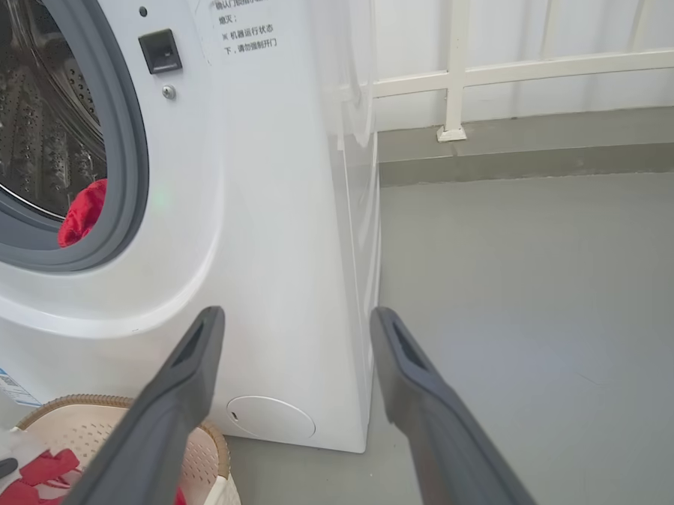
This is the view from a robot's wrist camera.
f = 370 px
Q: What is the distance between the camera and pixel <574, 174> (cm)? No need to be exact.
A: about 89 cm
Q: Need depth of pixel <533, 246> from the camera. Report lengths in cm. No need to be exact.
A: about 72 cm
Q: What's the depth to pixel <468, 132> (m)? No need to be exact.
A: about 0.98 m
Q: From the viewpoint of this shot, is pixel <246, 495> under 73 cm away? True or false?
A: true
